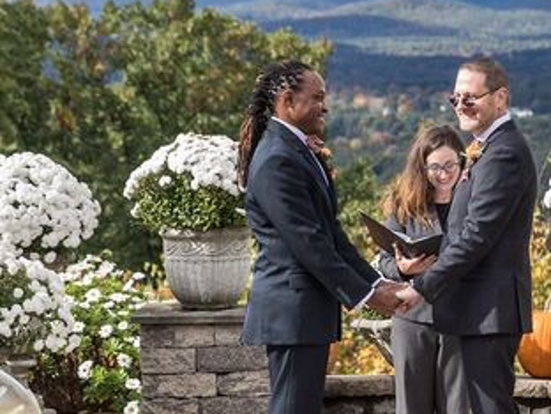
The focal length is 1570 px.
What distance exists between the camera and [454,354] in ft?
20.5

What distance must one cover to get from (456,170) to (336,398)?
1258mm

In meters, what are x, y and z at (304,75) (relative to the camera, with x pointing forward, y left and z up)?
(5.60, -0.10, 0.47)

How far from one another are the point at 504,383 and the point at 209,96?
101ft

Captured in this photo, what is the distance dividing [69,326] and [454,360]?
1.52 m

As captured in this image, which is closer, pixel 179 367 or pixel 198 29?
pixel 179 367

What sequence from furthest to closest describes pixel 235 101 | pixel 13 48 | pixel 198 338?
pixel 235 101
pixel 13 48
pixel 198 338

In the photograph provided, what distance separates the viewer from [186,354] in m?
6.62

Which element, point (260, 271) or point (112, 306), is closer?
point (260, 271)

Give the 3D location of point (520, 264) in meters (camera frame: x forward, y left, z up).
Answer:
(5.68, -0.89, -0.21)

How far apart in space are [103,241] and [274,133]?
2399 centimetres

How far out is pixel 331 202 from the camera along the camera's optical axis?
18.6 ft

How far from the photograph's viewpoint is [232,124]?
1374 inches

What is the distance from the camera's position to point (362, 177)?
3521 cm

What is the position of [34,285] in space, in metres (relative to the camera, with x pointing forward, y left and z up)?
(6.04, 0.91, -0.30)

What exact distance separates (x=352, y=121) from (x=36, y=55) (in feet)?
144

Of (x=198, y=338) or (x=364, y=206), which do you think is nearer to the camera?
(x=198, y=338)

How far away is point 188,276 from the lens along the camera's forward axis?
6593 millimetres

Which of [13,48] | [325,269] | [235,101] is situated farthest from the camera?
[235,101]

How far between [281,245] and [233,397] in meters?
1.32

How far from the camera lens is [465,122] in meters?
5.72

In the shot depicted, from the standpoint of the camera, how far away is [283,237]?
5.52 metres

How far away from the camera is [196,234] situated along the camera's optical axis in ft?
21.5
